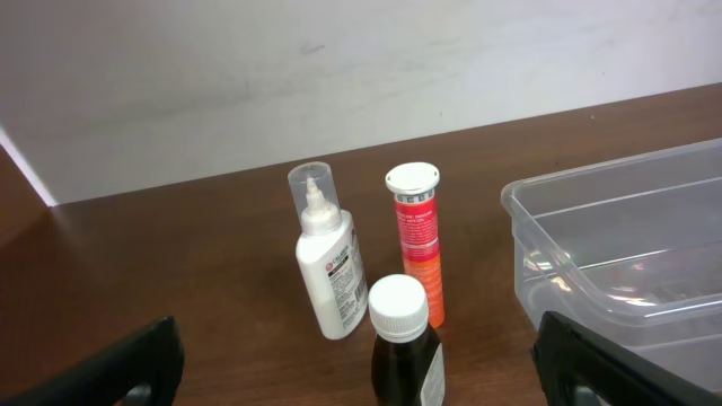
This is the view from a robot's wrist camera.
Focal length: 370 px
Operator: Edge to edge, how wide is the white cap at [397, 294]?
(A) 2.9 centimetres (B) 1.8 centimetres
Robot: A
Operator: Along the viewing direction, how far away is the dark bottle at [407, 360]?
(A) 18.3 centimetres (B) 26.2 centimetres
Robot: A
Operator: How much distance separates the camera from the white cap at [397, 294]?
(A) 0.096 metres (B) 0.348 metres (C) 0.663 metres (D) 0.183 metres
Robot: D
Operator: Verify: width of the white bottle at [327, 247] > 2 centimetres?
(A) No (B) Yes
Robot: B
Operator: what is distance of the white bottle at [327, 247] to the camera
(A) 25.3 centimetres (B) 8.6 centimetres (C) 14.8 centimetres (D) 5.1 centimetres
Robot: A
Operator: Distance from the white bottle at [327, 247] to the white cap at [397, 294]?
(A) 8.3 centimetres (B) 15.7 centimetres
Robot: A
